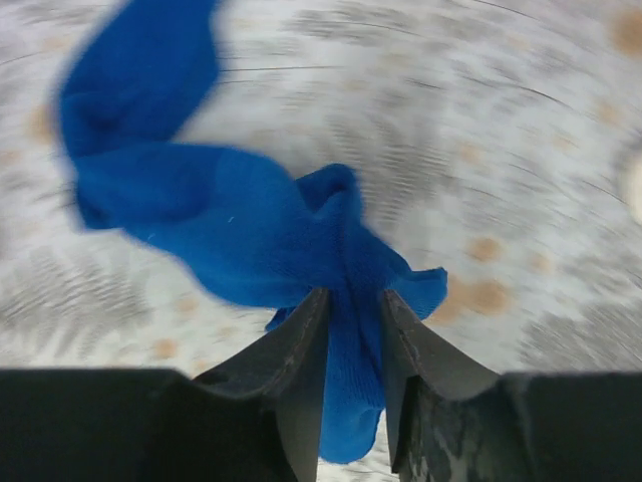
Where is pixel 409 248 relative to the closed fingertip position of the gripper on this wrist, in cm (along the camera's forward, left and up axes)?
(21.1, -6.3, 1.3)

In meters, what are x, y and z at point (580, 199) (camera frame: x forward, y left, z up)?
(0.338, -0.212, 0.034)

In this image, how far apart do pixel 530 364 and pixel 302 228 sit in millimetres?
223

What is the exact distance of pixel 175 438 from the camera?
0.128 feet

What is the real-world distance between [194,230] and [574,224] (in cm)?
30.1

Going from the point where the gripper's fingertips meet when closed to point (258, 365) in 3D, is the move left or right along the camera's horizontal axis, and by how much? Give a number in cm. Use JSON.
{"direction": "left", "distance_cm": 2.3}

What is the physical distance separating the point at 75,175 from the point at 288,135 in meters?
0.18

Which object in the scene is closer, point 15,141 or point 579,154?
point 579,154

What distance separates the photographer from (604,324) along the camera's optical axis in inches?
13.19

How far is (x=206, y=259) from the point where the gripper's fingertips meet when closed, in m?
0.20

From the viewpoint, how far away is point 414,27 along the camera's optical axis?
0.36 metres

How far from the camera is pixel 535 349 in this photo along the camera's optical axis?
0.34 meters

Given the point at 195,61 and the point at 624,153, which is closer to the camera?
the point at 624,153

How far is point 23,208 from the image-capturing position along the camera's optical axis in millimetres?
413

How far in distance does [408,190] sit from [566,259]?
5.56 inches

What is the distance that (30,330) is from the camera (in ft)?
1.35

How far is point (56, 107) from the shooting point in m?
0.39

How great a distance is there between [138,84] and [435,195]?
271mm

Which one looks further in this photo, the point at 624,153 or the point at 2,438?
the point at 624,153

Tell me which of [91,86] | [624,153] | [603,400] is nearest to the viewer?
[603,400]

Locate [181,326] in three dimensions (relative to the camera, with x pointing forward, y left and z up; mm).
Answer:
(390, 121, -75)

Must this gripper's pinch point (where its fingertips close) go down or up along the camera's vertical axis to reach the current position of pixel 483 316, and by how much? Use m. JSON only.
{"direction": "down", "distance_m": 0.044}

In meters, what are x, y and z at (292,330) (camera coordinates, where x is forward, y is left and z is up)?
(0.104, 0.007, -0.021)

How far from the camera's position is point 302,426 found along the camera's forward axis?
0.310ft

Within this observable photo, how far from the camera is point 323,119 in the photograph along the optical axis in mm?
372

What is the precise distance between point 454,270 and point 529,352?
0.300 feet

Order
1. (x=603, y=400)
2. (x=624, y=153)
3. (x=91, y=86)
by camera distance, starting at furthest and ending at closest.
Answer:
(x=91, y=86)
(x=624, y=153)
(x=603, y=400)
